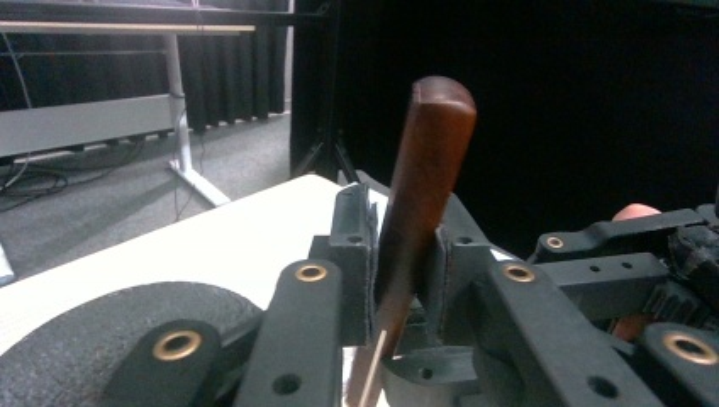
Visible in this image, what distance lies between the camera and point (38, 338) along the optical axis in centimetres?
28.1

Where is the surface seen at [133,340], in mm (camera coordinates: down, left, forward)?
(112, 187, 302)

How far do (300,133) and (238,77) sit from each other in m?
1.002

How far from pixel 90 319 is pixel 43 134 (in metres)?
1.442

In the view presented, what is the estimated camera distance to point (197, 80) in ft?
6.798

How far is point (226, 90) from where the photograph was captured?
2255 mm

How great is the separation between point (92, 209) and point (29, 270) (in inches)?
14.47

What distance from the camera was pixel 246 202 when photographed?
1.838 ft

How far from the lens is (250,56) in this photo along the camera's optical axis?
2281 millimetres

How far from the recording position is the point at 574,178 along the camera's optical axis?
3.017 ft

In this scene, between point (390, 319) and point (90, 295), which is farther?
point (90, 295)

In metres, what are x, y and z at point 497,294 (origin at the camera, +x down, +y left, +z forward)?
(0.017, -0.025, 0.068)

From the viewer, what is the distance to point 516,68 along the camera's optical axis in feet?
3.109

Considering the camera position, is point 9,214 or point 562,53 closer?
point 562,53

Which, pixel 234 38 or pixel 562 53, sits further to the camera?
pixel 234 38

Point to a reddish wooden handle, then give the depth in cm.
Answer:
(428, 170), 7.8 cm

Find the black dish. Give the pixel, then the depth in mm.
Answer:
[102, 331], 299 mm

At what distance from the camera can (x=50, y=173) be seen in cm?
164.3

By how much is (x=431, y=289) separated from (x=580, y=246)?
7.4cm
